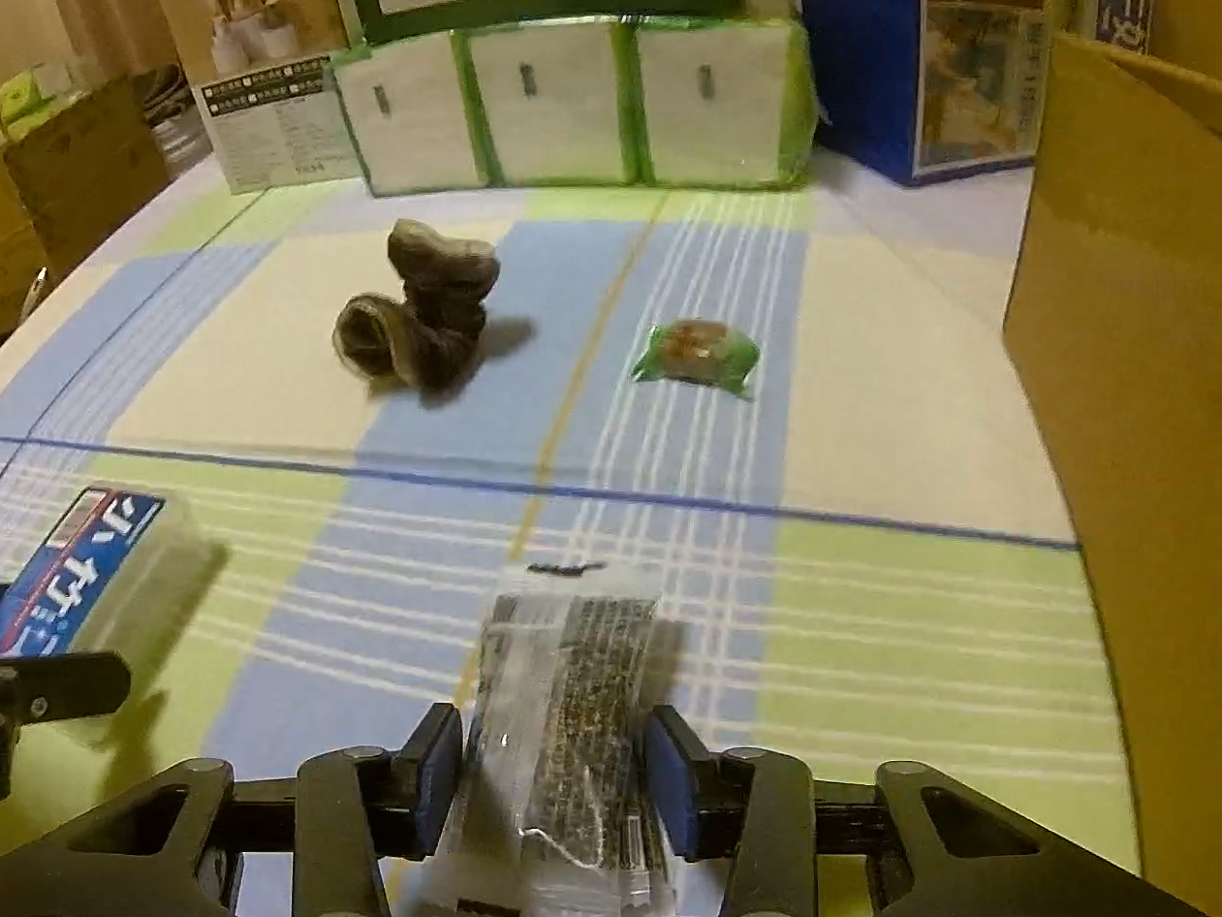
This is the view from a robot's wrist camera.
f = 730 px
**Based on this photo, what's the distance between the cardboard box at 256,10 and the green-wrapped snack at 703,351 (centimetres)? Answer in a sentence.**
From the cardboard box at 256,10 to the green-wrapped snack at 703,351 it is 36.3 cm.

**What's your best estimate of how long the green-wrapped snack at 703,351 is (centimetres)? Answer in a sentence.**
The maximum extent of the green-wrapped snack at 703,351 is roughly 4.0 cm.

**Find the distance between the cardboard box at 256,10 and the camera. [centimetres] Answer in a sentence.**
The estimated depth of the cardboard box at 256,10 from the camera is 32.7 cm.

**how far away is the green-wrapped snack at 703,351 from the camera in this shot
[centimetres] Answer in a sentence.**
The green-wrapped snack at 703,351 has a depth from the camera of 23.7 cm.

